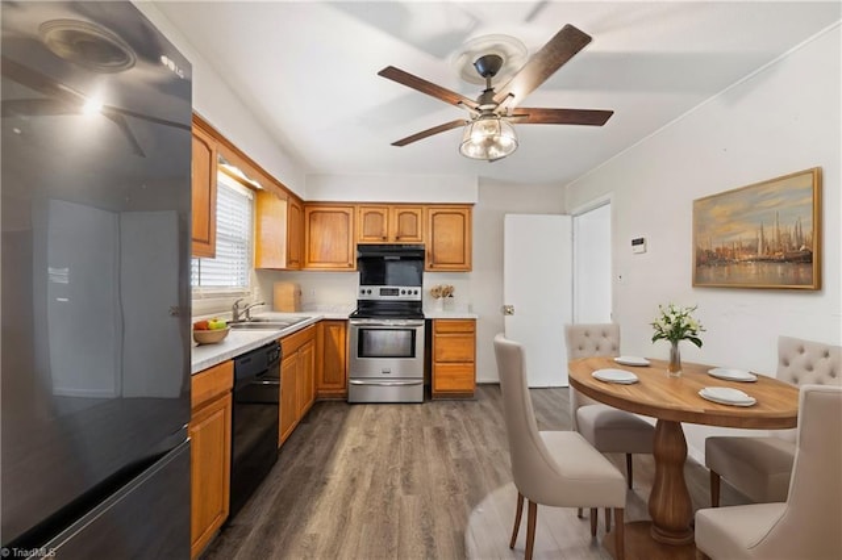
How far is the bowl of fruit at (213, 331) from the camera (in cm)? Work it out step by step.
Opposite edges: (192, 331), (229, 331)
Real size: about 20.0 cm
Size in the image = 229 - 192 = 37 px
Focal length: about 360 px
Distance from the camera = focal length * real size / size in the image = 360 * 20.0 / 37 = 194.6 cm
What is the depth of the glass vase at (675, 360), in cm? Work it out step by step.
Opposite edges: (675, 340), (675, 376)
Real size: about 18.9 cm
Size in the image = 376 - 340 = 36 px
Distance from the camera = focal length * real size / size in the image = 360 * 18.9 / 36 = 189.0 cm
